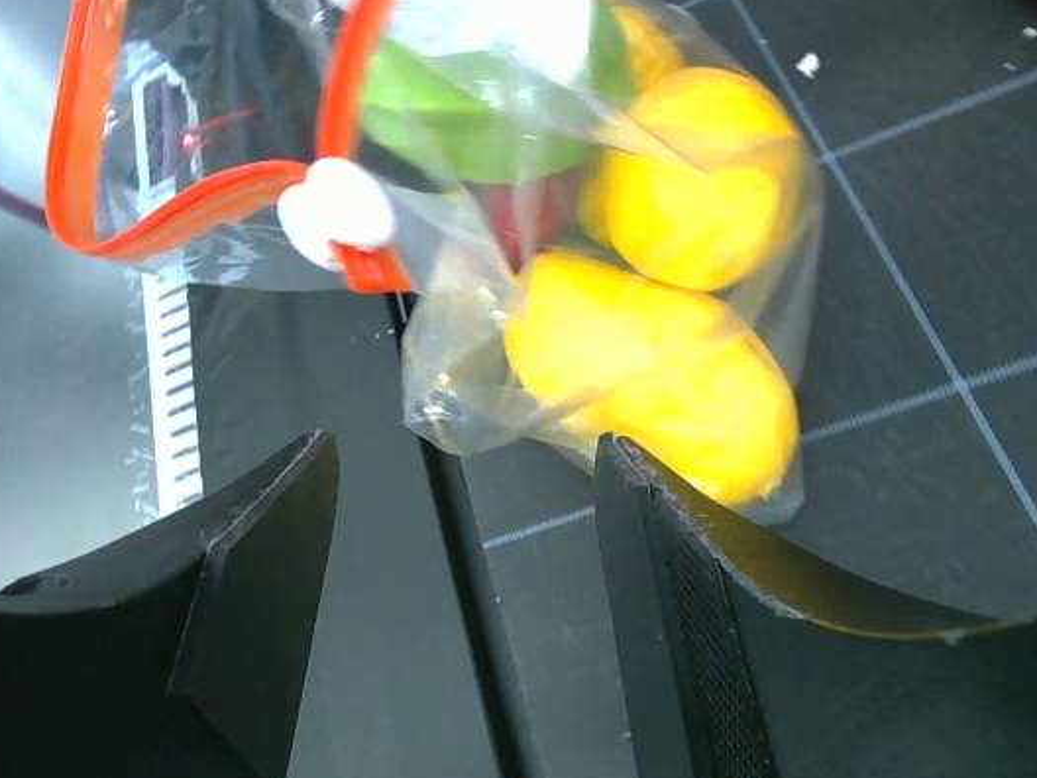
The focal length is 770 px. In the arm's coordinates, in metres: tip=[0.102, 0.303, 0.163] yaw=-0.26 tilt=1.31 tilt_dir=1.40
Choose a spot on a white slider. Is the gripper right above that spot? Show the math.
White slider: at (340, 205)
Spot straight below the gripper: (597, 576)
Gap right in the image: about -0.023 m
Gap up in the image: about 0.054 m
Image right, in the arm's axes = (cos(yaw), sin(yaw)) = (cos(-0.26), sin(-0.26)) = (0.966, -0.257)
Image up, in the arm's axes = (-sin(yaw), cos(yaw)) = (0.257, 0.966)
Move = gap right * image right + gap up * image up = -0.023 * (0.966, -0.257) + 0.054 * (0.257, 0.966) = (-0.008, 0.058) m
Goal = tip + move = (0.102, 0.303) + (-0.008, 0.058) = (0.094, 0.361) m
Distance to move = sqrt((-0.008)^2 + 0.058^2) = 0.059 m
Lined up (within 0.02 m)? 0.059 >= 0.02, so no
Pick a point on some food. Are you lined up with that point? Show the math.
Food: at (698, 195)
Spot straight below the gripper: (597, 576)
Gap right in the image: about 0.051 m
Gap up in the image: about 0.092 m
Image right, in the arm's axes = (cos(yaw), sin(yaw)) = (cos(-0.26), sin(-0.26)) = (0.966, -0.257)
Image up, in the arm's axes = (-sin(yaw), cos(yaw)) = (0.257, 0.966)
Move = gap right * image right + gap up * image up = 0.051 * (0.966, -0.257) + 0.092 * (0.257, 0.966) = (0.073, 0.076) m
Goal = tip + move = (0.102, 0.303) + (0.073, 0.076) = (0.175, 0.379) m
Distance to move = sqrt(0.073^2 + 0.076^2) = 0.105 m
Lined up (within 0.02 m)? 0.105 >= 0.02, so no
